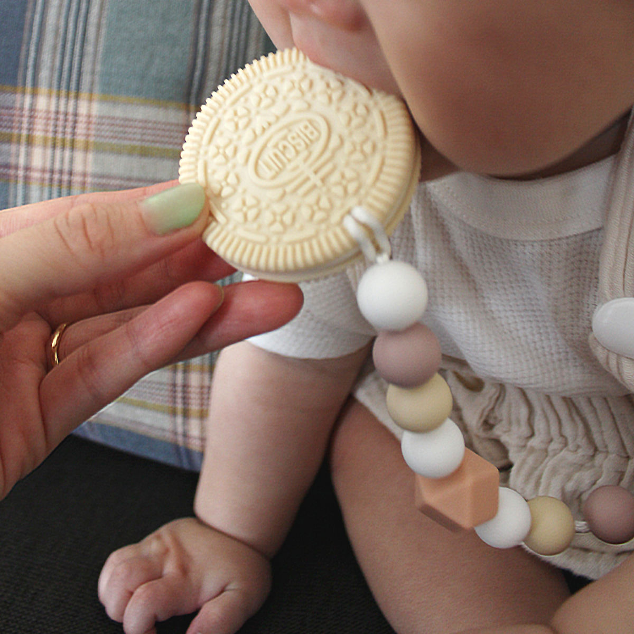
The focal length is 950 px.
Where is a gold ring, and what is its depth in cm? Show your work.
Position in the image: (56, 343)
Opposite edges: (53, 366), (60, 323)
Size in the image = sqrt((60 - 53)**2 + (366 - 323)**2) = 44 px
Physical size ~ 1.3 cm
Depth = focal length * physical size / size in the image = 950 * 1.3 / 44 = 28.1 cm
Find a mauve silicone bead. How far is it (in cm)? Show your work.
Position in the image: (407, 355)
Opposite edges: (373, 359), (440, 351)
Size in the image = sqrt((440 - 373)**2 + (359 - 351)**2) = 67 px
Physical size ~ 1.4 cm
Depth = focal length * physical size / size in the image = 950 * 1.4 / 67 = 19.9 cm
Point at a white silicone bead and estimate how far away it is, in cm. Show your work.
Position in the image: (392, 295)
Opposite edges: (357, 289), (427, 301)
Size in the image = sqrt((427 - 357)**2 + (301 - 289)**2) = 71 px
Physical size ~ 1.4 cm
Depth = focal length * physical size / size in the image = 950 * 1.4 / 71 = 18.7 cm
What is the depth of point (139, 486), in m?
0.348
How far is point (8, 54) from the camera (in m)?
0.350
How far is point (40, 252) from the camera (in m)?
0.218
